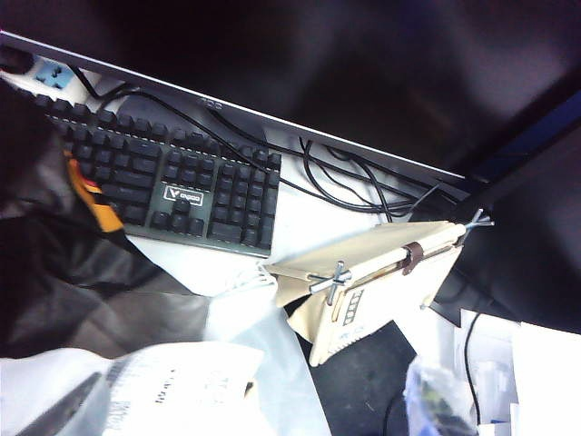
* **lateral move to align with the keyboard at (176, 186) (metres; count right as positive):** -0.14
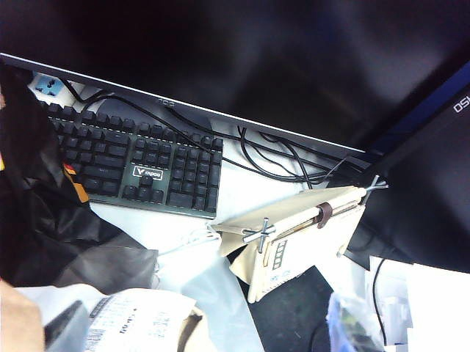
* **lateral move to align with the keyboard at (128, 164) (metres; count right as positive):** -0.17
